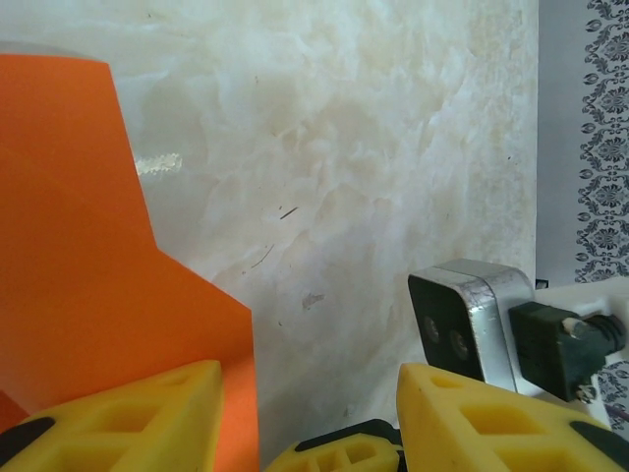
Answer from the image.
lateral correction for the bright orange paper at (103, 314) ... Left
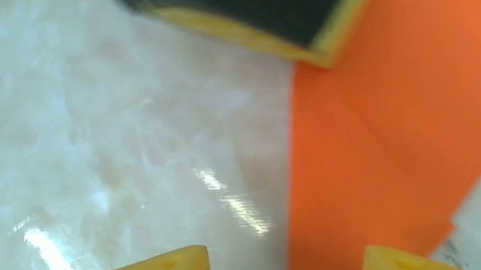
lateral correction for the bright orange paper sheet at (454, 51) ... Right
